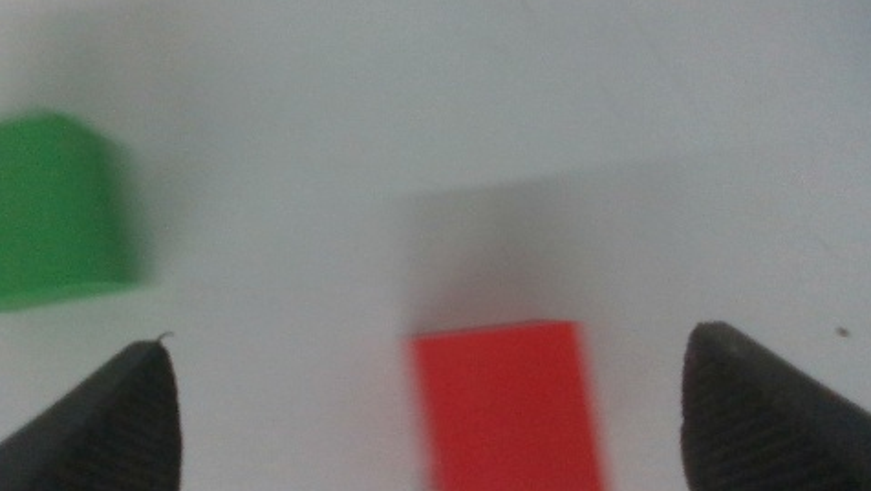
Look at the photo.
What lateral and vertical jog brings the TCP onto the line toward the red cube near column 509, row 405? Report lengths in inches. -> 1.0 inches right, 2.8 inches down
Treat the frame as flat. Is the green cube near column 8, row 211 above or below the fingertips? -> Above
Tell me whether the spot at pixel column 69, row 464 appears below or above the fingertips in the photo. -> Below
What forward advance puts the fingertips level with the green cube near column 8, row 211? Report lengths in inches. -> Roughly 4.5 inches
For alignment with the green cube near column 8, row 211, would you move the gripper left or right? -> Left
